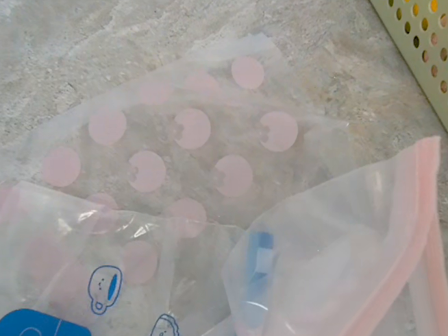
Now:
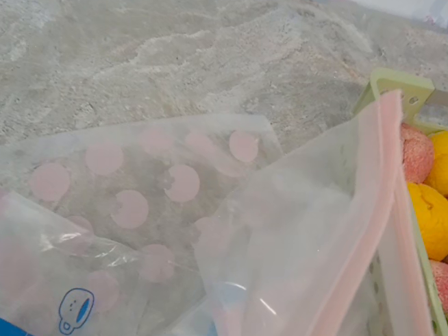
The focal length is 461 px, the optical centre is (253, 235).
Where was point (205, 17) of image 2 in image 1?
out of view
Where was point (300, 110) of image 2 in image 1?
[302, 35]
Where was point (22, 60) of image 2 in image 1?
out of view
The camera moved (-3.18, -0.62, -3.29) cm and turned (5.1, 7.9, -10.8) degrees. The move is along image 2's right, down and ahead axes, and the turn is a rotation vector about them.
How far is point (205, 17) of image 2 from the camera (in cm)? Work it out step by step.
In image 1: out of view, so can't triangulate
Depth: about 44.2 cm
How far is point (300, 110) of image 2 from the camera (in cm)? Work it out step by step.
In image 1: (302, 35)
Lens distortion: small, but non-square pixels can throw off triangulation
Depth: about 43.0 cm
